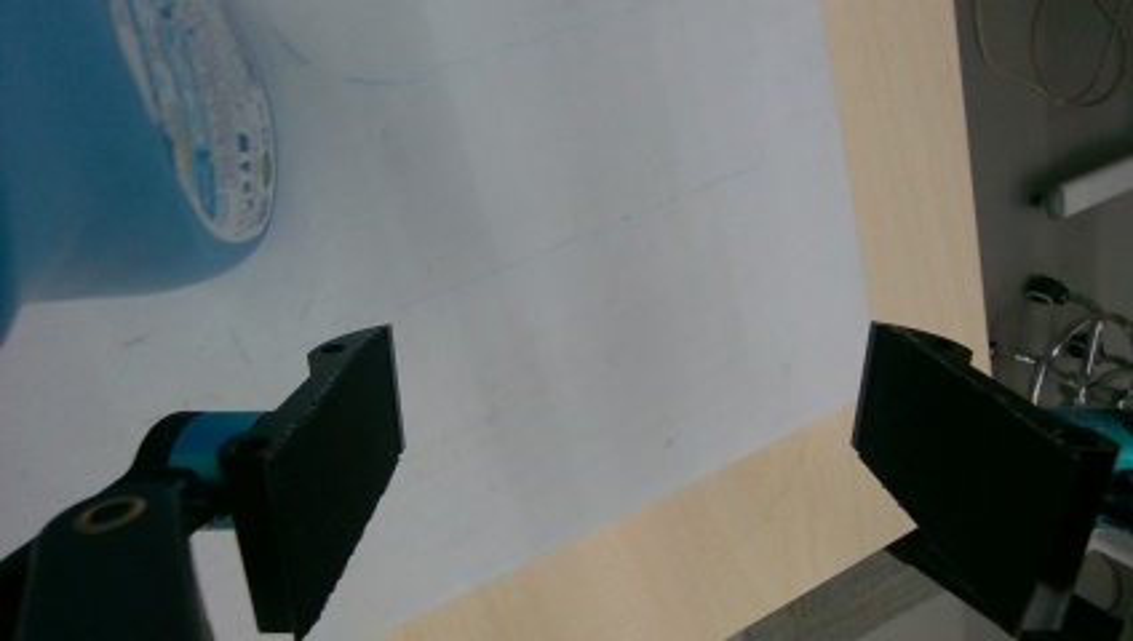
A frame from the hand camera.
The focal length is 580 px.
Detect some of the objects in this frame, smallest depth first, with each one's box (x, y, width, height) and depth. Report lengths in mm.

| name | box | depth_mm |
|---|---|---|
| white paper sheet | [0, 0, 866, 638] | 231 |
| white power strip | [1042, 158, 91, 61] | 1160 |

